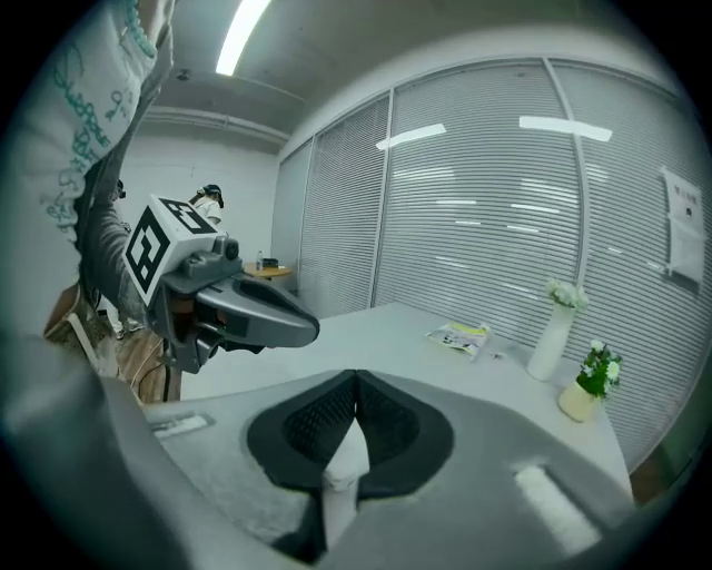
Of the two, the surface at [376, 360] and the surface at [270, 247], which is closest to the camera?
The surface at [376, 360]
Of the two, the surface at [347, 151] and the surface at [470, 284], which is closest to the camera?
The surface at [470, 284]
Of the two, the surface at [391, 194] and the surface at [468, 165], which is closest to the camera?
The surface at [468, 165]
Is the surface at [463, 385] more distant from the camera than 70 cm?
No
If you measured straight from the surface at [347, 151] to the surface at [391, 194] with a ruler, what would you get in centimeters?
72.5 cm
